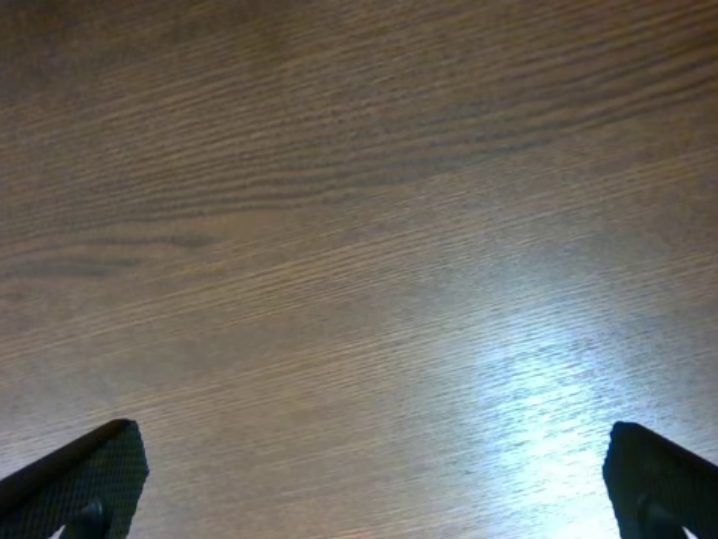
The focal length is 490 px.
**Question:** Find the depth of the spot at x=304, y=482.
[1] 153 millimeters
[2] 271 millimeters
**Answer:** [2] 271 millimeters

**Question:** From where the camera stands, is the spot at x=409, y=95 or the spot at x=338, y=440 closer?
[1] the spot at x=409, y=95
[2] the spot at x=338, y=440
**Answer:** [1] the spot at x=409, y=95

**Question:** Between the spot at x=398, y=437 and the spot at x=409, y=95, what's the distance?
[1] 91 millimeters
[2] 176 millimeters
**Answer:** [2] 176 millimeters

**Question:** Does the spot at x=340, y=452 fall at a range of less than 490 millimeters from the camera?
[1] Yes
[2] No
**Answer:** [1] Yes

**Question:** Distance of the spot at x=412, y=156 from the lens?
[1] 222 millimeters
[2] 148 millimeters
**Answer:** [1] 222 millimeters

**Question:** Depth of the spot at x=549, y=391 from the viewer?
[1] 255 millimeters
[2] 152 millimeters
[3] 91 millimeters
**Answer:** [1] 255 millimeters

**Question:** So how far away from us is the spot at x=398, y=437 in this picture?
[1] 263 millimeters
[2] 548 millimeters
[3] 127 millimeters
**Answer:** [1] 263 millimeters

